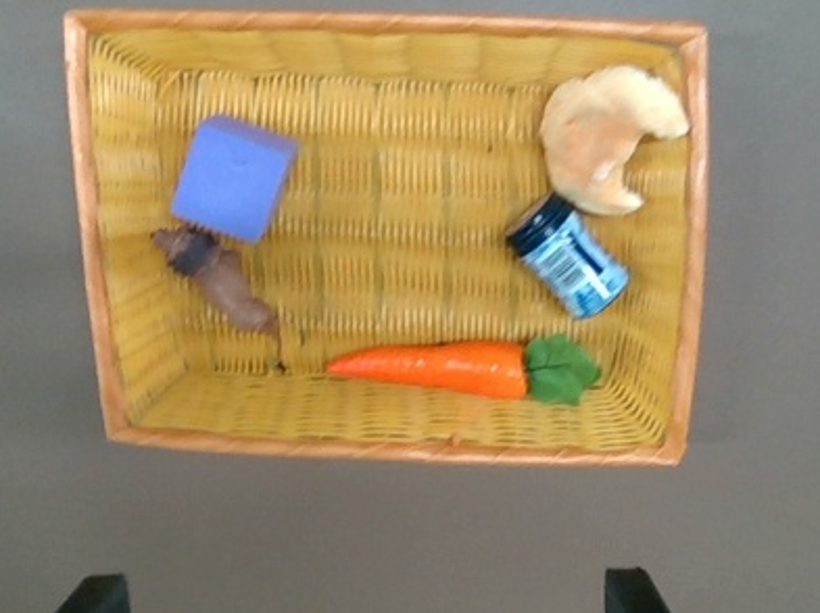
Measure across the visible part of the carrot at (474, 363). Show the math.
Actual size: about 17.7 cm
Edges: (348, 354), (600, 372)
Apparent size = sqrt((600 - 348)^2 + (372 - 354)^2) = 253 px
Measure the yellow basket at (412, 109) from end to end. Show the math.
Actual size: about 39.4 cm
Edges: (82, 231), (704, 244)
Apparent size = sqrt((704 - 82)^2 + (244 - 231)^2) = 622 px
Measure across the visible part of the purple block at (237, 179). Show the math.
Actual size: about 6.2 cm
Edges: (186, 161), (280, 195)
Apparent size = sqrt((280 - 186)^2 + (195 - 161)^2) = 100 px
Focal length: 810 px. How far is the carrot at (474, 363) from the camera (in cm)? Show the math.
Distance = focal length * actual size / apparent size = 810 * 17.7 / 253 = 56.7 cm
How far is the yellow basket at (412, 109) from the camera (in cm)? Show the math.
Distance = focal length * actual size / apparent size = 810 * 39.4 / 622 = 51.3 cm
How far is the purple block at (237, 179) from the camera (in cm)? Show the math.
Distance = focal length * actual size / apparent size = 810 * 6.2 / 100 = 50.2 cm
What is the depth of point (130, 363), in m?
0.549
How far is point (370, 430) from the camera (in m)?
0.553
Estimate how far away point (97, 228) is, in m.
0.514
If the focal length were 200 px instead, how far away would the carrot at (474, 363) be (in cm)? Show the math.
Distance = focal length * actual size / apparent size = 200 * 17.7 / 253 = 14.0 cm
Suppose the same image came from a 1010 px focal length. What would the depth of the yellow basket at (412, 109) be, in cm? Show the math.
Distance = focal length * actual size / apparent size = 1010 * 39.4 / 622 = 64.0 cm
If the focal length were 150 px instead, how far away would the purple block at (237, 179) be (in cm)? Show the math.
Distance = focal length * actual size / apparent size = 150 * 6.2 / 100 = 9.3 cm
